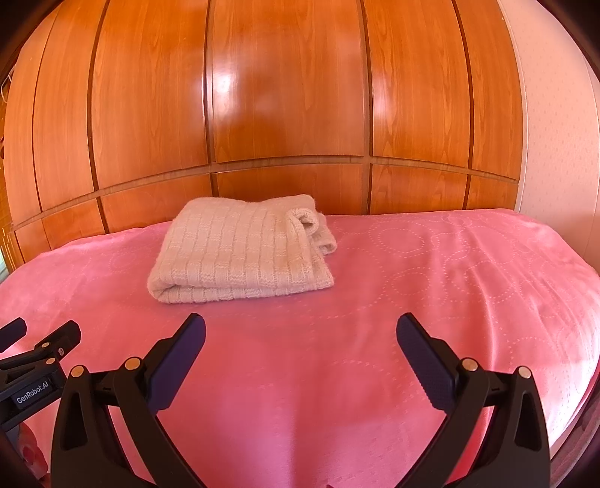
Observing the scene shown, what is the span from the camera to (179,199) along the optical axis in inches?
20.64

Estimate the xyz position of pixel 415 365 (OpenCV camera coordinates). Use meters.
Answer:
(0.050, 0.050, 0.082)

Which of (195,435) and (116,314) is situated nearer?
(195,435)

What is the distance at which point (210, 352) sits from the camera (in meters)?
0.200

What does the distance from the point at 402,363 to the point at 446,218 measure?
47.5 cm

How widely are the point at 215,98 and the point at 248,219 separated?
341mm

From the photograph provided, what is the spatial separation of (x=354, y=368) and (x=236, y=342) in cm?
11.6

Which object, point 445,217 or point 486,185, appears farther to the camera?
point 486,185

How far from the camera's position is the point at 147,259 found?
0.371 meters

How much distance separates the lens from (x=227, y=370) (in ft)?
0.593

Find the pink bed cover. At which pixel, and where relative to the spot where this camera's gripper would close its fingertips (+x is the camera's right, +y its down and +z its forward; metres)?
[431,285], offset (0.181, 0.012, 0.149)

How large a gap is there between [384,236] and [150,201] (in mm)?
576

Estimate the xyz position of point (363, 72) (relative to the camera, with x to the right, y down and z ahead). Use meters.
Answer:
(0.161, -0.445, 0.435)

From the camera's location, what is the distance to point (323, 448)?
11.5cm

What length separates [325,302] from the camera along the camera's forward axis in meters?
0.264

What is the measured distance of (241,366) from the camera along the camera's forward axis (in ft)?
0.610

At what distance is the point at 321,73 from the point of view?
43.1 centimetres

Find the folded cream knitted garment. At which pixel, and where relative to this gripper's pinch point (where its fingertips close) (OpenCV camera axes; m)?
[240,255], offset (-0.073, -0.030, 0.150)
